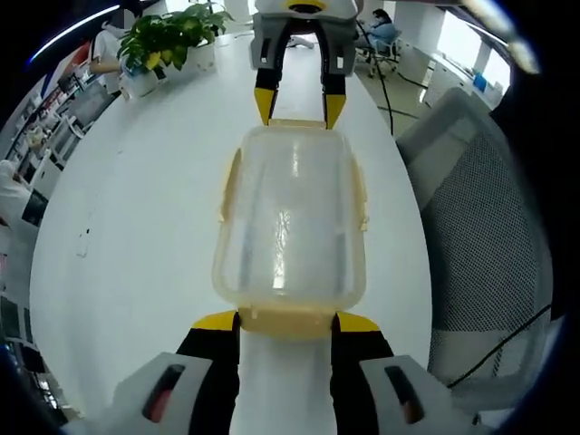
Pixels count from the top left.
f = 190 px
(1) Checking: how far is the white worktop at (136,227) from the surface at (424,259)? Round it.
Solution: Somewhere around 42 centimeters.
(2) Give the 3D distance separating the surface at (406,315) and the surface at (132,140). Round it.
Solution: Straight line: 65 centimeters.
(3) Camera distance of the white worktop at (136,227)? Round it.
Solution: Maybe 23 centimeters.
(4) From the camera, how far is the surface at (132,140)? Round it.
Solution: It's about 34 centimeters away.
(5) 8 centimeters — is the surface at (134,313) closer than that to the camera? Yes or no?
Solution: No.
(6) What's the camera's distance to the surface at (393,295)? Round it.
Solution: 19 centimeters or so.
